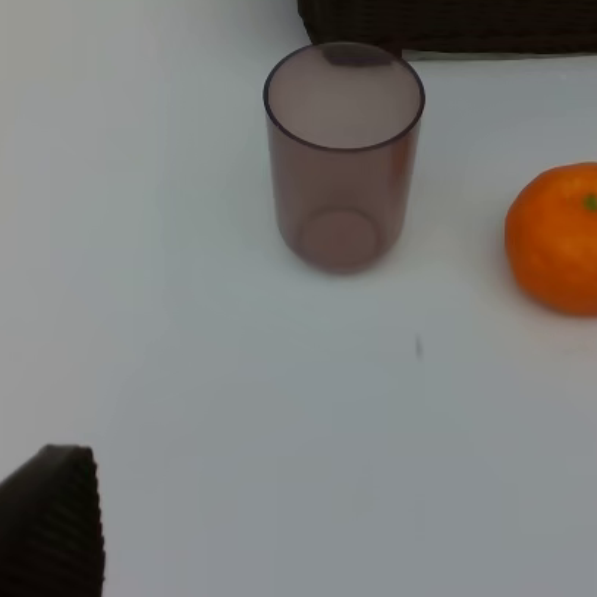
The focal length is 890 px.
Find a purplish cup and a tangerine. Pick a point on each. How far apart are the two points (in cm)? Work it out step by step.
Purplish cup: pixel (343, 157), depth ~ 36.9 cm
Tangerine: pixel (585, 238), depth ~ 40.2 cm
Gap across the image ~ 11.4 cm
Depth gap = 40.2 - 36.9 = 3.3 cm
Total distance = sqrt(gap across the image**2 + depth gap**2) = sqrt(11.4**2 + 3.3**2) = 11.9 cm
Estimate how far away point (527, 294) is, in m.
0.441
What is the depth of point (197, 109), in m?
0.508
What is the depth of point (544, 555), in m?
0.363
